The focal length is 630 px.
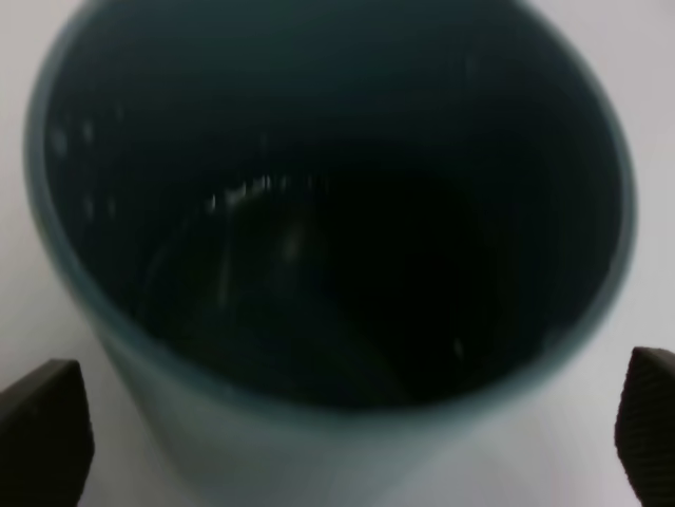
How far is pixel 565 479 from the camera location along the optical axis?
0.146 metres

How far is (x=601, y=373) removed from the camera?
16.2 cm

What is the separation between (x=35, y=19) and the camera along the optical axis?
199 millimetres

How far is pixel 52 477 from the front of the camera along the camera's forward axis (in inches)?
4.17

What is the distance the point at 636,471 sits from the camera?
4.50 inches

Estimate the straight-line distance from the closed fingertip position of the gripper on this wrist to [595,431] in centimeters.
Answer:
6.7

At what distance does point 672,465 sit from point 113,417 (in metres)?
0.112

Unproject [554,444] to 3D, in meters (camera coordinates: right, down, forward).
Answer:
(0.051, 0.044, 0.150)

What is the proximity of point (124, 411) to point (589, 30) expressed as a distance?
201 mm

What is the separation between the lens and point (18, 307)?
6.01 inches

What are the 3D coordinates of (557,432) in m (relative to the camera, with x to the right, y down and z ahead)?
(0.052, 0.041, 0.151)

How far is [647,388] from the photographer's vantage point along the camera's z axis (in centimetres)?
10.9

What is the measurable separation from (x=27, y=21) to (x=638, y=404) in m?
0.197

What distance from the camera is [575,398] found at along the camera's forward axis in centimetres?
15.6

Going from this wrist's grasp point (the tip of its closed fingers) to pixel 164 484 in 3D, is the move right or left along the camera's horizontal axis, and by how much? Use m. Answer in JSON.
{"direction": "left", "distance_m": 0.042}

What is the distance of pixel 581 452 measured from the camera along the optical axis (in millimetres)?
150

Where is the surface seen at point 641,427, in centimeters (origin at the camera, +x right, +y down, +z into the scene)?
(5.3, 2.9, 11.1)

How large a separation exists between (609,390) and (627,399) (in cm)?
4.6

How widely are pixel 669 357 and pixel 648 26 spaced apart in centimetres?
17.1

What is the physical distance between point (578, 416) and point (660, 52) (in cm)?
14.5
